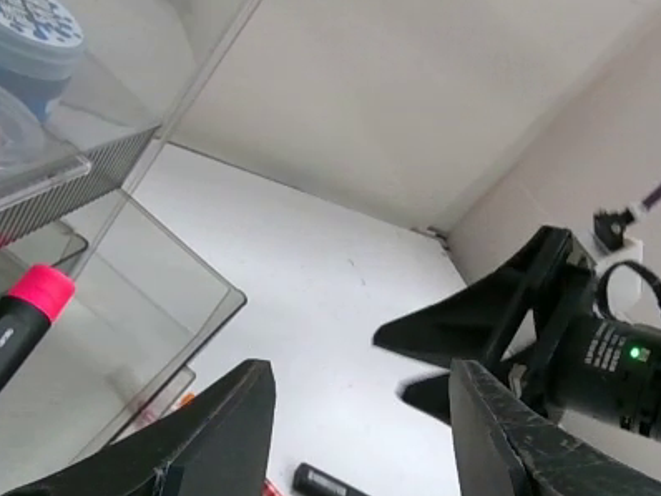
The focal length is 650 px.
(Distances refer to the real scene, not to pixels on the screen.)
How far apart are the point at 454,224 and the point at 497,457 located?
99.9cm

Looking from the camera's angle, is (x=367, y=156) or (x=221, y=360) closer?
(x=221, y=360)

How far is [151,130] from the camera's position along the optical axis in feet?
1.19

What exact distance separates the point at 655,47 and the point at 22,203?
0.88m

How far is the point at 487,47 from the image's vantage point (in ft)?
2.64

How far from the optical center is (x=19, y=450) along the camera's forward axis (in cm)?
36.0

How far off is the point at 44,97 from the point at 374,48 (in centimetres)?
49.6

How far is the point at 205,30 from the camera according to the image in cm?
35.4

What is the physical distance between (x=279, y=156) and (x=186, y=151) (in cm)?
14.0

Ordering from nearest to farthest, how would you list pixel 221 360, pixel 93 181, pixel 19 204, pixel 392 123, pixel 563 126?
1. pixel 19 204
2. pixel 93 181
3. pixel 221 360
4. pixel 392 123
5. pixel 563 126

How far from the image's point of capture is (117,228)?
0.41 m

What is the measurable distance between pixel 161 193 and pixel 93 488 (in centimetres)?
57.5

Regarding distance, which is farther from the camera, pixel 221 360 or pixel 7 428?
pixel 221 360

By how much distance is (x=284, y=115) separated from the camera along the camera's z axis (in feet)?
2.55

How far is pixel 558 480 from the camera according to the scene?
2.89 inches

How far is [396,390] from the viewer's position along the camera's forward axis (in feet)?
2.10

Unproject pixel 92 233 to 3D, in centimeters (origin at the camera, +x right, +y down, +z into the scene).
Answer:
(-14.5, -0.8, 41.1)

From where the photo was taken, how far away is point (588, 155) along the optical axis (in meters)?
0.93

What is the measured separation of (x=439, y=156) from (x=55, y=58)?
2.199 feet

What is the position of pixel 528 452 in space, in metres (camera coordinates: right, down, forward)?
(0.027, 0.028, 0.085)

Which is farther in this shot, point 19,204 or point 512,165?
point 512,165

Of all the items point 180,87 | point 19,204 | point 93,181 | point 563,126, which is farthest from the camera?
point 563,126

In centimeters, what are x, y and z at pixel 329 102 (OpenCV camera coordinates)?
(0.1, -17.1, 78.4)
